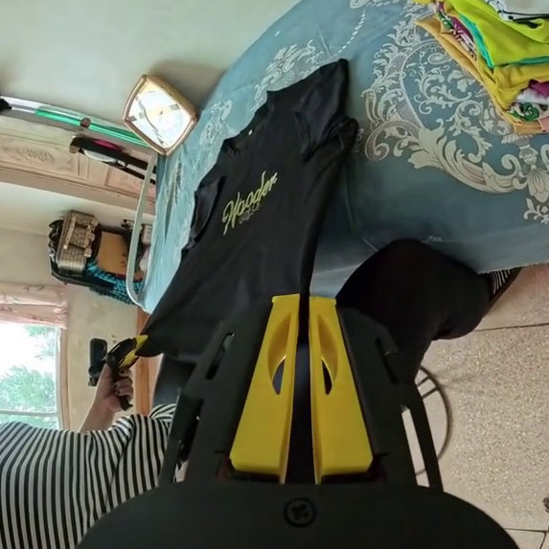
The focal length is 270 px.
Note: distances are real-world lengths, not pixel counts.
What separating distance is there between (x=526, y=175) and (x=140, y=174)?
82.39 inches

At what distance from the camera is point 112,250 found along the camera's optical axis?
284.5 cm

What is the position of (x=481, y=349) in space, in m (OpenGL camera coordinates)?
(0.679, -0.231, -0.693)

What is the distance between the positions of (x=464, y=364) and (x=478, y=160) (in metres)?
0.743

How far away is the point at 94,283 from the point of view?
2.781 metres

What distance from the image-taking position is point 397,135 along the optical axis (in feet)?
1.275

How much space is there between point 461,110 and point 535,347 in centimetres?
74.2

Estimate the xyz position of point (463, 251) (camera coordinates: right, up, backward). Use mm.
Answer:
(314, 47, -383)

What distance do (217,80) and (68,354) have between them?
3579 mm

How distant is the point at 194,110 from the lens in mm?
1301

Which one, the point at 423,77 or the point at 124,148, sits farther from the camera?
the point at 124,148

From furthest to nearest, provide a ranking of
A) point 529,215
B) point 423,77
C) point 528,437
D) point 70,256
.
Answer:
point 70,256, point 528,437, point 423,77, point 529,215

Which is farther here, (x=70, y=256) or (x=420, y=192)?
(x=70, y=256)

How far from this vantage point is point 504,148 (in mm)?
248

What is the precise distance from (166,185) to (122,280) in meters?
1.895

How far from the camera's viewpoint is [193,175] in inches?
45.97

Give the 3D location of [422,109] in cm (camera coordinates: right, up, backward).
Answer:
(23.2, 27.8, -35.7)

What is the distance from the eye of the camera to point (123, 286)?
3.005 m

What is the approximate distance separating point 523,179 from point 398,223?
19.7 cm

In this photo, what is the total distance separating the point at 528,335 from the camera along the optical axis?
579mm

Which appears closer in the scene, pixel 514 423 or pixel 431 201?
pixel 431 201

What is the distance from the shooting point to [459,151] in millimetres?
298

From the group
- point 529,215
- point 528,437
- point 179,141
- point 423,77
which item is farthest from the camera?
point 179,141
